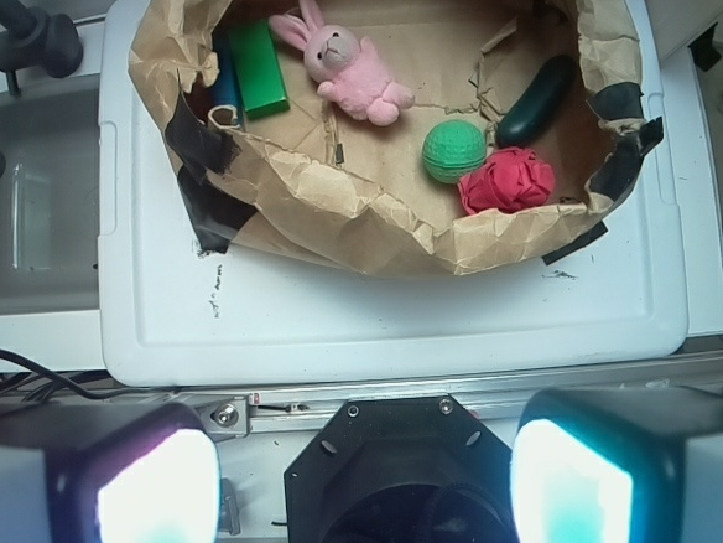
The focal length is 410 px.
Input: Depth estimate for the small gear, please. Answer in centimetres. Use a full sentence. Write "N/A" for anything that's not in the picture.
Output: N/A
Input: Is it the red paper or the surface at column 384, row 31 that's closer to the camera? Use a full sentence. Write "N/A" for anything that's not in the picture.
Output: Between the red paper and the surface at column 384, row 31, the one closer to the camera is the red paper.
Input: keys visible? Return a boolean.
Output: False
